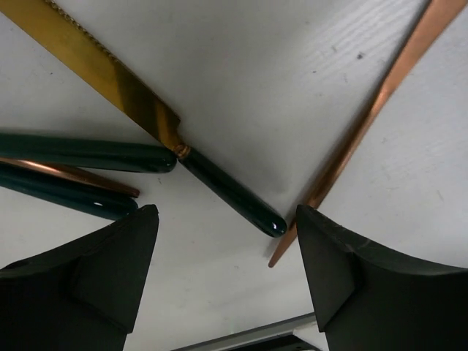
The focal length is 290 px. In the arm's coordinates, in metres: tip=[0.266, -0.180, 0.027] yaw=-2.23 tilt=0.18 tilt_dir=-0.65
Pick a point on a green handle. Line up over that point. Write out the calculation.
Green handle: pixel (241, 199)
Spot straight below the gripper: (225, 201)
Error right in the picture ≈ 0.009 m
Error up in the picture ≈ 0.002 m
Picture right, in the arm's axes = (cos(yaw), sin(yaw)) = (cos(-2.23), sin(-2.23)) = (-0.612, -0.790)
Picture up, in the arm's axes = (-sin(yaw), cos(yaw)) = (0.790, -0.612)
Move = error right × picture right + error up × picture up = 0.009 × (-0.612, -0.790) + 0.002 × (0.790, -0.612) = (-0.004, -0.008) m
Goal = tip + move = (0.266, -0.180) + (-0.004, -0.008) = (0.262, -0.188) m
Length of the move = √((-0.004)² + (-0.008)²) = 0.009 m
Already lined up (within 0.02 m)? 0.009 < 0.02, so yes
